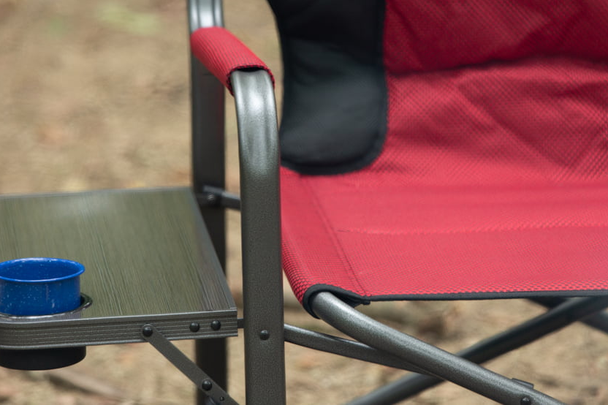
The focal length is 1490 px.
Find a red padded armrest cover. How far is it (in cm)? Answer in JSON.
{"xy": [223, 53], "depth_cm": 137.1}
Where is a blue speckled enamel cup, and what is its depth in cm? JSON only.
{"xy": [36, 286], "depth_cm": 129.3}
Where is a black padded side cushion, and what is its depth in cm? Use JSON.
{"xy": [328, 60], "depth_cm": 176.9}
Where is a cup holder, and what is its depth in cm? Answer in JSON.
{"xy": [61, 315], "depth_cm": 129.6}
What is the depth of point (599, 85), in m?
1.764
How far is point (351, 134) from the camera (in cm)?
173.7
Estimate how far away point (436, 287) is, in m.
1.343
